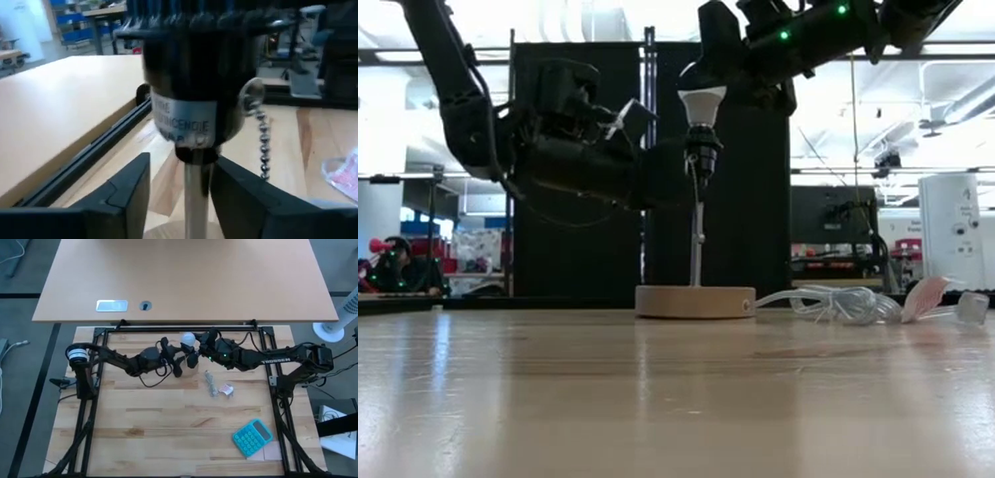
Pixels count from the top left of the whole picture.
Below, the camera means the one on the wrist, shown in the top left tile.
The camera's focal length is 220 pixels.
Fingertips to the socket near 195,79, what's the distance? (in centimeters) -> 5.4 centimeters
